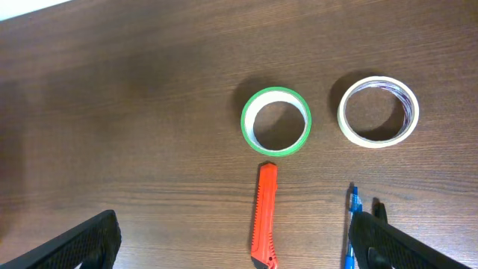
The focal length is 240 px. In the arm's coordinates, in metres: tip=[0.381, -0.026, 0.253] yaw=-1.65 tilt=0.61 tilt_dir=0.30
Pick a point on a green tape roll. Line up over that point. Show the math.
Green tape roll: pixel (272, 94)
Going straight down, the gripper lands at: (282, 182)
Error right in the picture ≈ -0.009 m
Error up in the picture ≈ 0.119 m
Picture right, in the arm's axes = (cos(yaw), sin(yaw)) = (cos(-1.65), sin(-1.65)) = (-0.079, -0.997)
Picture up, in the arm's axes = (-sin(yaw), cos(yaw)) = (0.997, -0.079)
Move = error right · picture right + error up · picture up = -0.009 · (-0.079, -0.997) + 0.119 · (0.997, -0.079) = (0.119, 0.000) m
Target = tip + move = (0.381, -0.026) + (0.119, 0.000) = (0.500, -0.026) m
Length of the move = √(0.119² + 0.000²) = 0.119 m
Lined up before the move (within 0.02 m)? 0.119 ≥ 0.02, so no
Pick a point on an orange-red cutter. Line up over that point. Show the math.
Orange-red cutter: pixel (263, 252)
Going straight down, the gripper lands at: (282, 182)
Error right in the picture ≈ -0.028 m
Error up in the picture ≈ -0.095 m
Picture right, in the arm's axes = (cos(yaw), sin(yaw)) = (cos(-1.65), sin(-1.65)) = (-0.079, -0.997)
Picture up, in the arm's axes = (-sin(yaw), cos(yaw)) = (0.997, -0.079)
Move = error right · picture right + error up · picture up = -0.028 · (-0.079, -0.997) + (-0.095) · (0.997, -0.079) = (-0.093, 0.035) m
Target = tip + move = (0.381, -0.026) + (-0.093, 0.035) = (0.288, 0.009) m
Length of the move = √((-0.093)² + 0.035²) = 0.099 m
Lined up before the move (within 0.02 m)? 0.099 ≥ 0.02, so no
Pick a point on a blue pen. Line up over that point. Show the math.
Blue pen: pixel (355, 202)
Going straight down, the gripper lands at: (282, 182)
Error right in the picture ≈ 0.094 m
Error up in the picture ≈ -0.024 m
Picture right, in the arm's axes = (cos(yaw), sin(yaw)) = (cos(-1.65), sin(-1.65)) = (-0.079, -0.997)
Picture up, in the arm's axes = (-sin(yaw), cos(yaw)) = (0.997, -0.079)
Move = error right · picture right + error up · picture up = 0.094 · (-0.079, -0.997) + (-0.024) · (0.997, -0.079) = (-0.031, -0.092) m
Target = tip + move = (0.381, -0.026) + (-0.031, -0.092) = (0.350, -0.118) m
Length of the move = √((-0.031)² + (-0.092)²) = 0.097 m
Lined up before the move (within 0.02 m)? 0.097 ≥ 0.02, so no
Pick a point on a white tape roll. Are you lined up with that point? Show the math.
White tape roll: pixel (387, 83)
Going straight down, the gripper lands at: (282, 182)
Error right in the picture ≈ 0.136 m
Error up in the picture ≈ 0.130 m
Picture right, in the arm's axes = (cos(yaw), sin(yaw)) = (cos(-1.65), sin(-1.65)) = (-0.079, -0.997)
Picture up, in the arm's axes = (-sin(yaw), cos(yaw)) = (0.997, -0.079)
Move = error right · picture right + error up · picture up = 0.136 · (-0.079, -0.997) + 0.130 · (0.997, -0.079) = (0.119, -0.146) m
Target = tip + move = (0.381, -0.026) + (0.119, -0.146) = (0.500, -0.172) m
Length of the move = √(0.119² + (-0.146)²) = 0.188 m
Lined up (within 0.02 m)? 0.188 ≥ 0.02, so no
